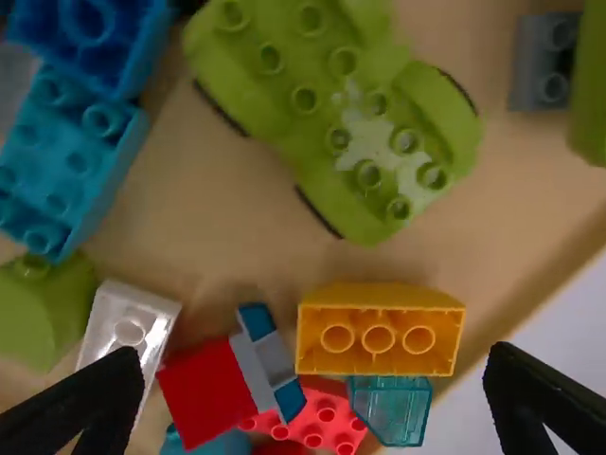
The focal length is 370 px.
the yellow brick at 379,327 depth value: 15.5 centimetres
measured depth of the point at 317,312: 15.2 centimetres
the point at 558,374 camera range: 7.5 centimetres
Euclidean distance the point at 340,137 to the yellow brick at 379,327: 8.0 centimetres
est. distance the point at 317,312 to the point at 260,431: 7.8 centimetres
